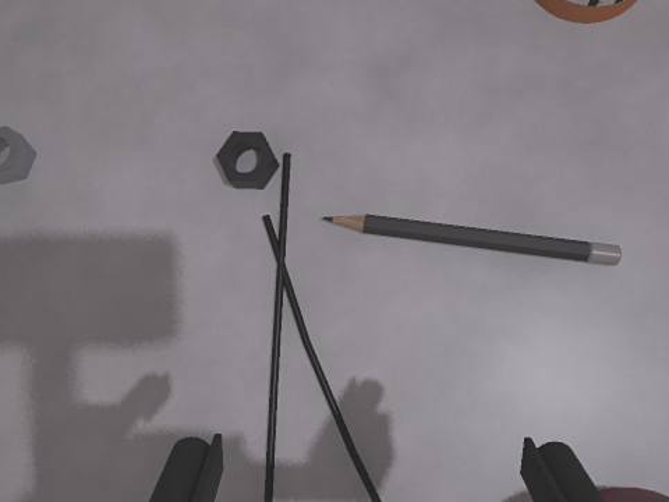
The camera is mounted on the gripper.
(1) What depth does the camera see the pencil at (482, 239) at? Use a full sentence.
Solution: The pencil at (482, 239) sits 10.7 inches from the camera.
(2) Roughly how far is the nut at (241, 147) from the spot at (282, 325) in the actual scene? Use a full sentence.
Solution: The real-world distance between the nut at (241, 147) and the spot at (282, 325) is approximately 3.6 inches.
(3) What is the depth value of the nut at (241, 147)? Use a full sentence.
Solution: The distance from the camera to the nut at (241, 147) is 11.6 inches.
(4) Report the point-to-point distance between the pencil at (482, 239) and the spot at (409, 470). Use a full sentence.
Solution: distance from the pencil at (482, 239) to the spot at (409, 470) is roughly 4.4 inches
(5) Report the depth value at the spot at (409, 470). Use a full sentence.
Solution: In this image, the depth of the spot at (409, 470) is roughly 10.4 inches.
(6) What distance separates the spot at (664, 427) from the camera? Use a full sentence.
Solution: Looking through the camera, the spot at (664, 427) is about 10.1 inches away.
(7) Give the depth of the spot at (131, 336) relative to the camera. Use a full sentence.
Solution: The distance between the lens and the spot at (131, 336) is 11.5 inches.
